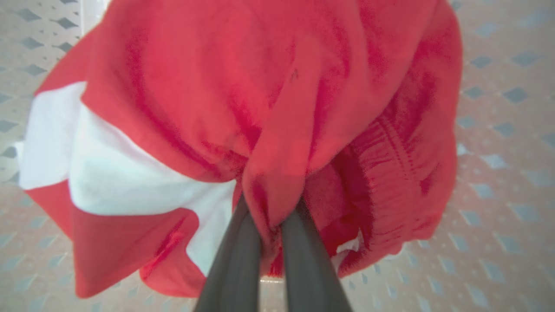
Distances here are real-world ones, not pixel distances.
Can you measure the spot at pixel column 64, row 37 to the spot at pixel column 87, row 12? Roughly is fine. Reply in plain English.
A straight line from the spot at pixel column 64, row 37 to the spot at pixel column 87, row 12 would be 2 cm long.
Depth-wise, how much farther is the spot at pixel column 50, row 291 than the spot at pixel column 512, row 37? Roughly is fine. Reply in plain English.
Relative to the camera, the spot at pixel column 50, row 291 is deeper than the spot at pixel column 512, row 37 by 3 cm.
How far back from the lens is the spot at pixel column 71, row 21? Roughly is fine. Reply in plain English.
The z-distance from the camera to the spot at pixel column 71, row 21 is 11 cm.
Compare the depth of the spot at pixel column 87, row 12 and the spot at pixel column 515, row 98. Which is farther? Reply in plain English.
Of the spot at pixel column 87, row 12 and the spot at pixel column 515, row 98, the more distant from the viewpoint is the spot at pixel column 87, row 12.
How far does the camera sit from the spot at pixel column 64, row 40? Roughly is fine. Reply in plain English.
Looking through the camera, the spot at pixel column 64, row 40 is about 11 cm away.
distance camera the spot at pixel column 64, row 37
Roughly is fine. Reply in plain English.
The estimated depth of the spot at pixel column 64, row 37 from the camera is 11 cm.
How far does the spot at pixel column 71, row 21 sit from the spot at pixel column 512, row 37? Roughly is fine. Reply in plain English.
Going straight from the spot at pixel column 512, row 37 to the spot at pixel column 71, row 21 covers 21 cm.
